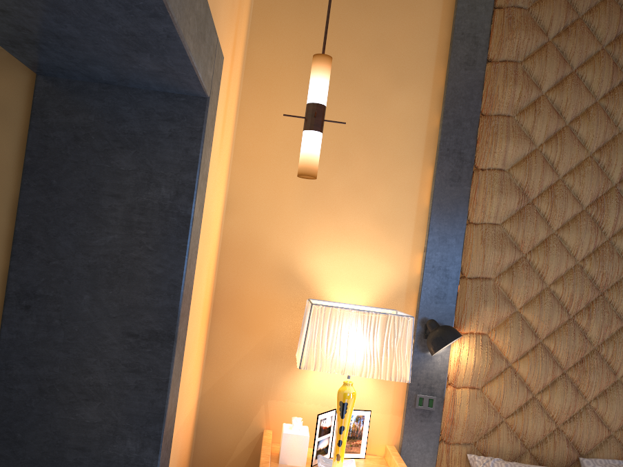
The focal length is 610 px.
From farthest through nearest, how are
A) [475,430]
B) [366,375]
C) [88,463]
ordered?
1. [475,430]
2. [366,375]
3. [88,463]

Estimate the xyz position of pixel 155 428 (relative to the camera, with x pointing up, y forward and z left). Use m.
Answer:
(-0.65, 2.01, 0.52)

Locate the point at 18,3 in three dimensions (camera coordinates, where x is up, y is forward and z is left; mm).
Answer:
(540, 1435, 686)

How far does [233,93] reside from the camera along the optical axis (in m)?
3.04

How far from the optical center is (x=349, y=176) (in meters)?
3.34

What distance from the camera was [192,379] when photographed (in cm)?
286

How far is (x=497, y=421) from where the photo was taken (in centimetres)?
323

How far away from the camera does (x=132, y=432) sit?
200 centimetres

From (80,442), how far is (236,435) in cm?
135

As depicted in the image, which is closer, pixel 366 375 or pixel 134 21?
pixel 134 21

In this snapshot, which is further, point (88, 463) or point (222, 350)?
point (222, 350)

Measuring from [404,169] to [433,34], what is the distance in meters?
0.76

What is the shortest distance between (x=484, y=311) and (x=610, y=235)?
807 millimetres

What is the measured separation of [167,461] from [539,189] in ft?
7.61

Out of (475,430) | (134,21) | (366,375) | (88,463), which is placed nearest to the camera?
(134,21)

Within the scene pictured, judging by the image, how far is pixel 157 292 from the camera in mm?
2030

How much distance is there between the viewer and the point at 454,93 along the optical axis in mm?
3335

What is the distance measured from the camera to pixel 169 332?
2024 millimetres

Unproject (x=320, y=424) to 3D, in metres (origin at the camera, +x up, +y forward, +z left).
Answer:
(-0.94, 2.96, -0.04)

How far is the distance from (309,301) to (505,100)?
1513mm

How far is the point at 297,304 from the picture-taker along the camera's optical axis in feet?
10.8

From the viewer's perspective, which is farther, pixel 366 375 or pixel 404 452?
pixel 404 452

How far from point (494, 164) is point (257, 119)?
4.24 feet
